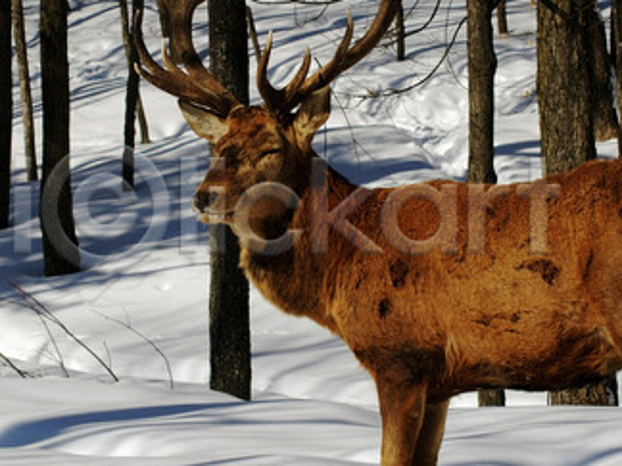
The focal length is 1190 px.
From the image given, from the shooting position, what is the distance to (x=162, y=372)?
1192 cm

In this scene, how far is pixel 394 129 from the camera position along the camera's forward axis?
21.8 metres

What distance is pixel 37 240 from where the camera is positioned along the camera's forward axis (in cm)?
1795

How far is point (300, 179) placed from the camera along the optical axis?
14.9ft

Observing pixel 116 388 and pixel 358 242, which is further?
pixel 116 388

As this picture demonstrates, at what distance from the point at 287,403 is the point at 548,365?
3776 mm

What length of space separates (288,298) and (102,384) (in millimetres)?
3945

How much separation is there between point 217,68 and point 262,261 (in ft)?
13.5

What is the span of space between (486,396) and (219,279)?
2222mm

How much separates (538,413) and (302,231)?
10.1ft

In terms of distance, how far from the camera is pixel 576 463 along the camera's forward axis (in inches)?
225

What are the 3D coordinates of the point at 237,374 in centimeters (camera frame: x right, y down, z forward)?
(-55, 106, 893)

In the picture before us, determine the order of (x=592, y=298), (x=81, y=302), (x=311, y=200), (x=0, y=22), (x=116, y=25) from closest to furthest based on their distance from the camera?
1. (x=592, y=298)
2. (x=311, y=200)
3. (x=81, y=302)
4. (x=0, y=22)
5. (x=116, y=25)

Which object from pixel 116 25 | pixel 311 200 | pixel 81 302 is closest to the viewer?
pixel 311 200

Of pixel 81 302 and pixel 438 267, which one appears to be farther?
pixel 81 302

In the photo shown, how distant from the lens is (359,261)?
14.0 ft

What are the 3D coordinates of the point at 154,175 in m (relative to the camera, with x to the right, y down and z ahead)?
(-2.64, -0.97, 20.01)

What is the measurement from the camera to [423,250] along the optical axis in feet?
13.6

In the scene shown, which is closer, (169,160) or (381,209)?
(381,209)

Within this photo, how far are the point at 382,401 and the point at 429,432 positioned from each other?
0.31 metres

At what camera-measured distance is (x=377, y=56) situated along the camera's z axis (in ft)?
89.2

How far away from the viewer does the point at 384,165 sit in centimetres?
1934

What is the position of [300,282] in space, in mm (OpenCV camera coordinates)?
(-39, 184, 4391)
